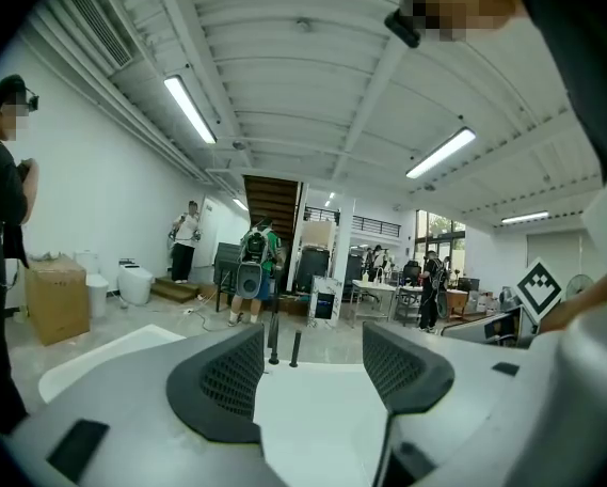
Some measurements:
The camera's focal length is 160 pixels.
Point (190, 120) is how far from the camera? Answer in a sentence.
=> The depth of point (190, 120) is 5.0 feet.
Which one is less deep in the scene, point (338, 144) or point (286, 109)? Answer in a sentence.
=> Of point (338, 144) and point (286, 109), the one in front from the camera's view is point (286, 109).
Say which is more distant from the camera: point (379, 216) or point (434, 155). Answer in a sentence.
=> Looking at point (379, 216) and point (434, 155), the one further back is point (379, 216).
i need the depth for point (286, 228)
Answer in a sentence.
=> The distance from the camera to point (286, 228) is 15.4 feet.
